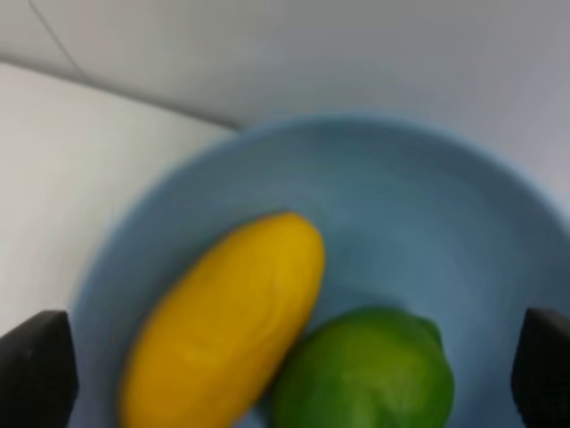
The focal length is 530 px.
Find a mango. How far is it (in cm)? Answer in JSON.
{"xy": [223, 321], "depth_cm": 20.4}
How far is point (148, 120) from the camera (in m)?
0.352
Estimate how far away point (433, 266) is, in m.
0.241
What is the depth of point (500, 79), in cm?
19.7
